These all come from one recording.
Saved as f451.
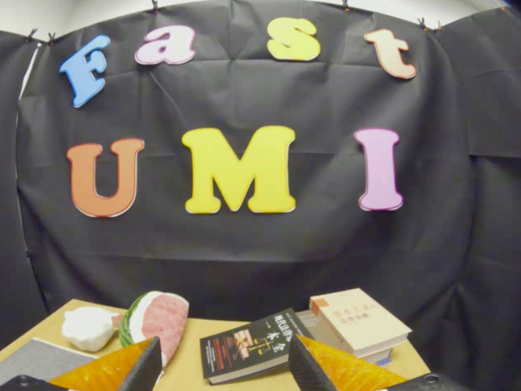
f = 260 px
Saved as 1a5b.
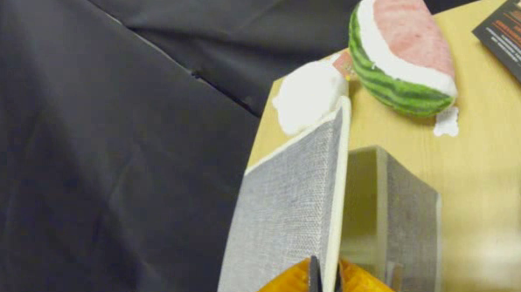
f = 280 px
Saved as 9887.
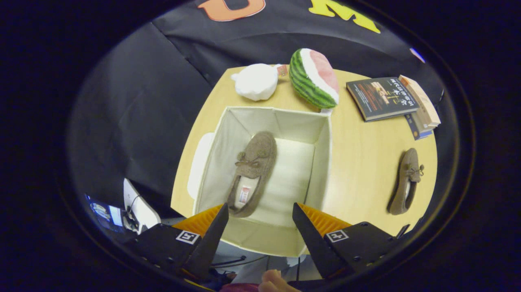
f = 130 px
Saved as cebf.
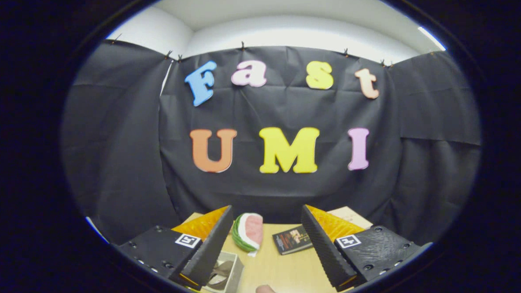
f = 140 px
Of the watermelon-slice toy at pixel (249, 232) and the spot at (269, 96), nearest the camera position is the watermelon-slice toy at pixel (249, 232).
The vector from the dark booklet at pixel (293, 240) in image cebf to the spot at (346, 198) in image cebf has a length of 0.515 meters.
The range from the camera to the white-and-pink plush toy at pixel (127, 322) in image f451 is 0.501 meters.
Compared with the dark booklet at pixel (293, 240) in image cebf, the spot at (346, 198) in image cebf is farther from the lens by 0.252 meters.
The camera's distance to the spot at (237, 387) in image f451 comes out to 0.428 meters.
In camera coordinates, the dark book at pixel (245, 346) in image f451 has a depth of 0.506 meters.
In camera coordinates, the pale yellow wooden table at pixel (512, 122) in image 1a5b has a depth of 0.257 meters.
